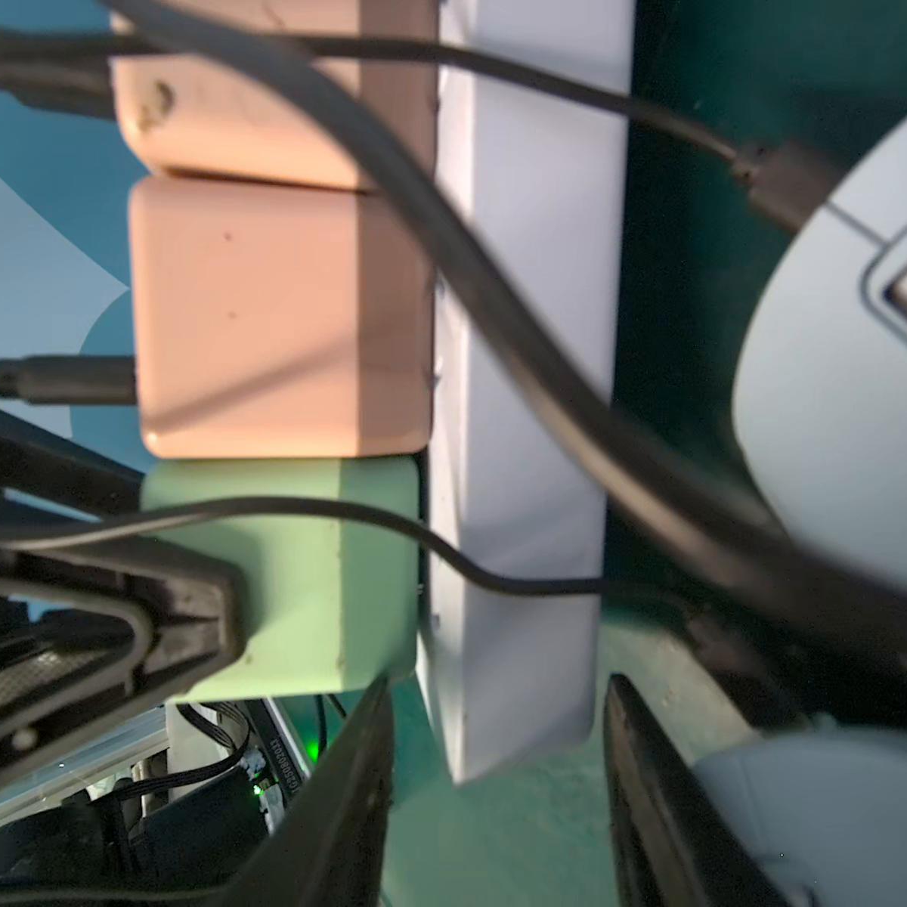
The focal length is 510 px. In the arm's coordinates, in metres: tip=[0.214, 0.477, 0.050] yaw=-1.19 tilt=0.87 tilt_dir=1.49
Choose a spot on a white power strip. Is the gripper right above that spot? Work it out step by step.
White power strip: pixel (567, 258)
Spot straight below the gripper: (488, 724)
Error right in the picture ≈ 0.017 m
Error up in the picture ≈ 0.076 m
Picture right, in the arm's axes = (cos(yaw), sin(yaw)) = (cos(-1.19), sin(-1.19)) = (0.372, -0.928)
Picture up, in the arm's axes = (-sin(yaw), cos(yaw)) = (0.928, 0.372)
Move = error right * picture right + error up * picture up = 0.017 * (0.372, -0.928) + 0.076 * (0.928, 0.372) = (0.077, 0.012) m
Target = tip + move = (0.214, 0.477) + (0.077, 0.012) = (0.291, 0.489) m
Distance to move = sqrt(0.077^2 + 0.012^2) = 0.078 m
Lined up (within 0.02 m)? 0.078 >= 0.02, so no
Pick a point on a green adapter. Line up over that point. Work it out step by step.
Green adapter: pixel (328, 598)
Spot straight below the gripper: (488, 724)
Error right in the picture ≈ -0.012 m
Error up in the picture ≈ 0.026 m
Picture right, in the arm's axes = (cos(yaw), sin(yaw)) = (cos(-1.19), sin(-1.19)) = (0.372, -0.928)
Picture up, in the arm's axes = (-sin(yaw), cos(yaw)) = (0.928, 0.372)
Move = error right * picture right + error up * picture up = -0.012 * (0.372, -0.928) + 0.026 * (0.928, 0.372) = (0.020, 0.021) m
Target = tip + move = (0.214, 0.477) + (0.020, 0.021) = (0.234, 0.498) m
Distance to move = sqrt(0.020^2 + 0.021^2) = 0.029 m
Already lined up (within 0.02 m)? 0.029 >= 0.02, so no
